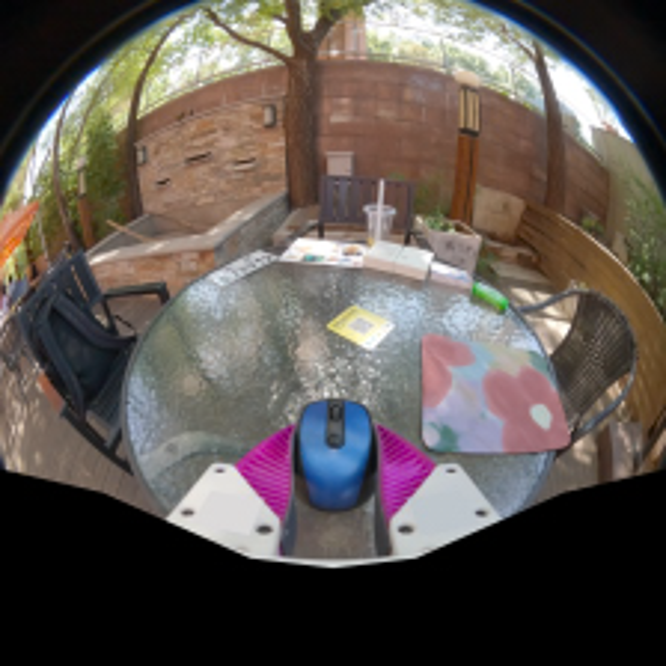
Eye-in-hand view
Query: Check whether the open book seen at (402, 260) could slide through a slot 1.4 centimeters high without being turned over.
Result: No.
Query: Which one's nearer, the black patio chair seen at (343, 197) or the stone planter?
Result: The black patio chair sits closer.
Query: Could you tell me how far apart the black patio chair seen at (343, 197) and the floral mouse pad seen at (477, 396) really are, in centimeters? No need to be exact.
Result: Roughly 118 centimeters in a straight line.
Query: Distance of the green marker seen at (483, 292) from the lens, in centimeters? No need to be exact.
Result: Roughly 50 centimeters.
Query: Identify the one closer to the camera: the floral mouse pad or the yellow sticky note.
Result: the floral mouse pad
